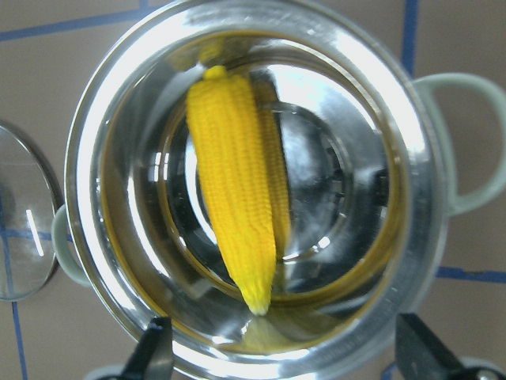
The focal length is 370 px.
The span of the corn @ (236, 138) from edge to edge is 7.0 cm.
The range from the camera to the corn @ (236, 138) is 26.5 cm.
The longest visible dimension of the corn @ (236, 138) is 18.1 cm.
